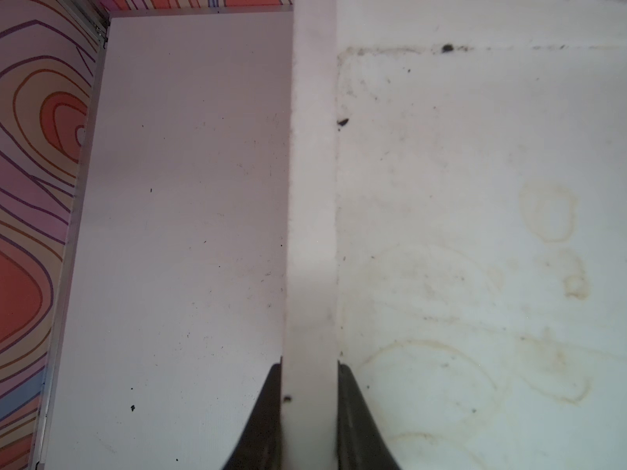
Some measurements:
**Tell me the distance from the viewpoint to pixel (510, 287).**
About 11.7 cm

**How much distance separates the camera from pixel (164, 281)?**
About 34.8 cm

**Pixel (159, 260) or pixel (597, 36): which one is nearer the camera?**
Pixel (597, 36)

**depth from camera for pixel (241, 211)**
About 36.1 cm

